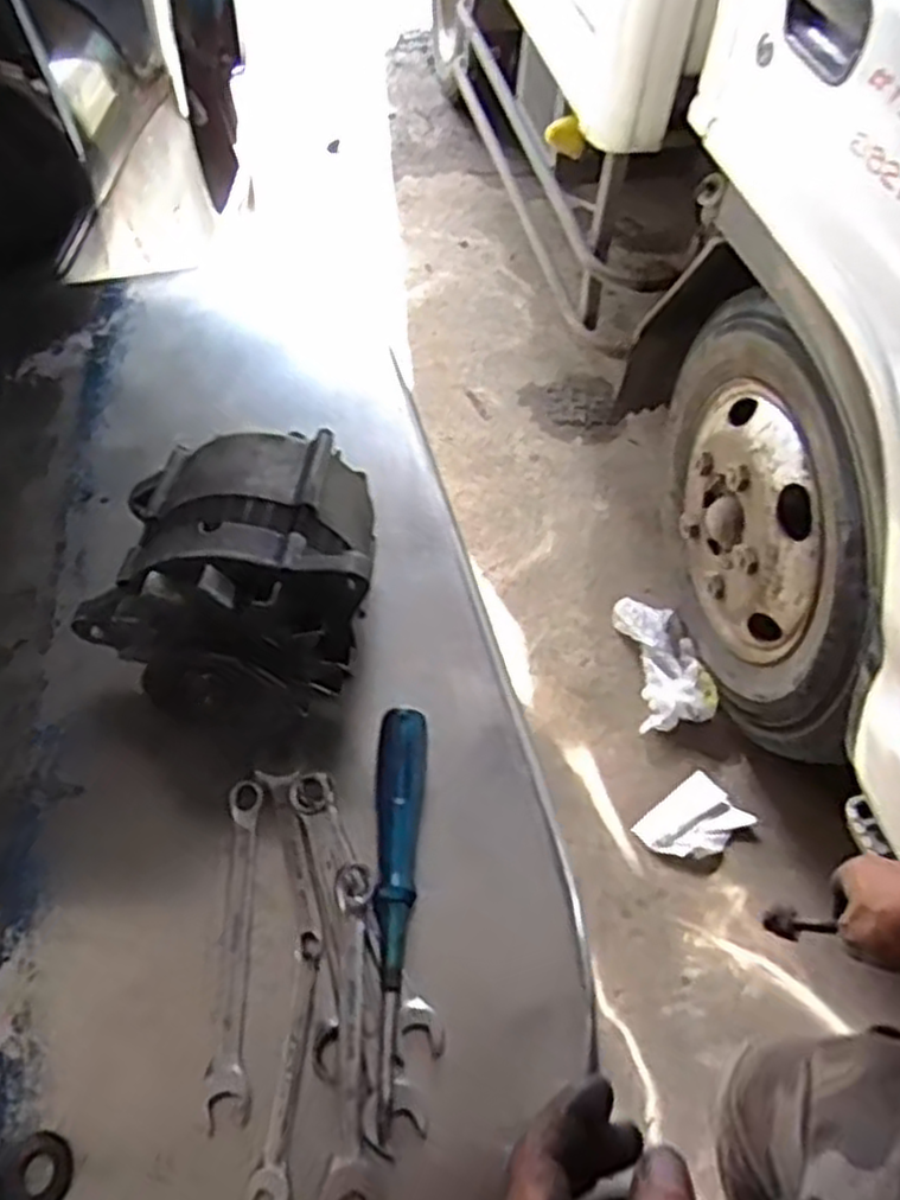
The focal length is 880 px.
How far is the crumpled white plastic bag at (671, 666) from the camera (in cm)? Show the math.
Edges: (629, 597), (665, 733)
Physical size across the line of sight ≈ 25.1 cm
Apparent size = √((665 − 629)² + (733 − 597)²) = 141 px
Depth = focal length × physical size / apparent size = 880 × 25.1 / 141 = 156.7 cm
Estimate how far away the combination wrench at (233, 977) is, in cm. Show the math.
Edges: (243, 779), (228, 1114)
Physical size across the line of sight ≈ 16.7 cm
Apparent size = √((243 − 228)² + (1114 − 779)²) = 335 px
Depth = focal length × physical size / apparent size = 880 × 16.7 / 335 = 43.9 cm
